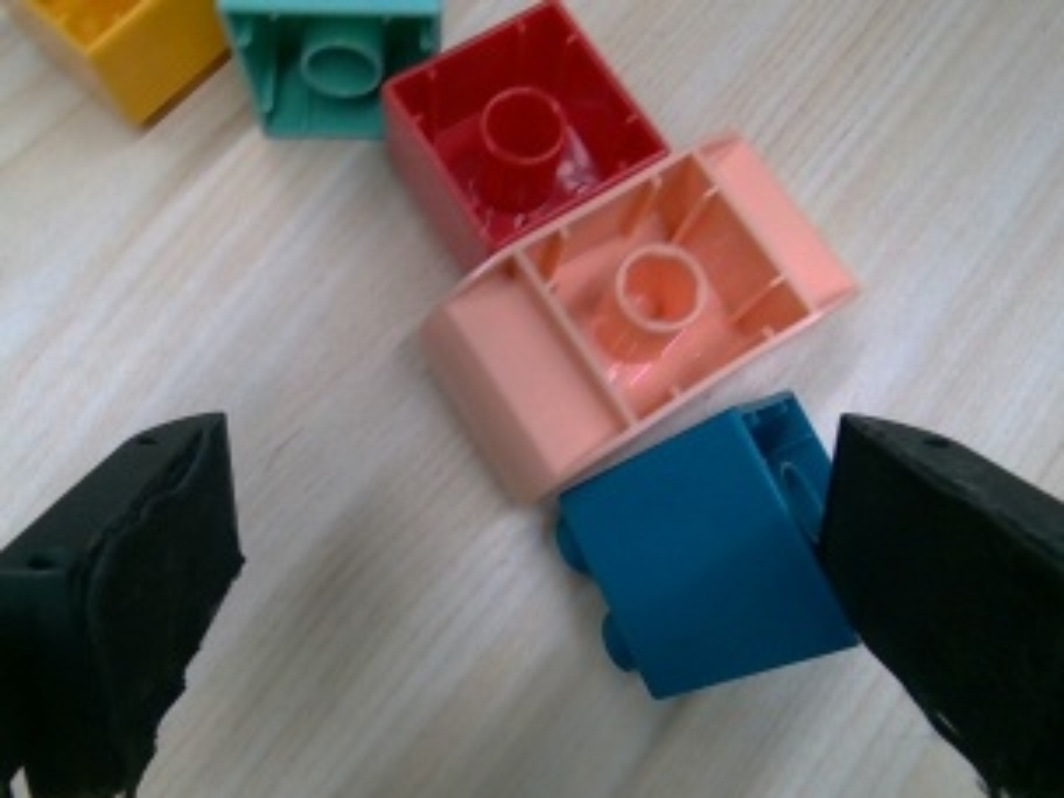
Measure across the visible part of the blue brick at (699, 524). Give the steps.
Actual size: about 3.2 cm
Edges: (675, 437), (743, 676)
Apparent size = sqrt((743 - 675)^2 + (676 - 437)^2) = 248 px
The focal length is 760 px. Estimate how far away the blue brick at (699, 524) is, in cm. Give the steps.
Distance from the camera = focal length * actual size / apparent size = 760 * 3.2 / 248 = 9.8 cm
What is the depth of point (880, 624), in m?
0.078
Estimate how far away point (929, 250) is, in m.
0.135
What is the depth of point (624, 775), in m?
0.115
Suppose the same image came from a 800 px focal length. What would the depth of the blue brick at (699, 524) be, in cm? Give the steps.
Distance from the camera = focal length * actual size / apparent size = 800 * 3.2 / 248 = 10.3 cm
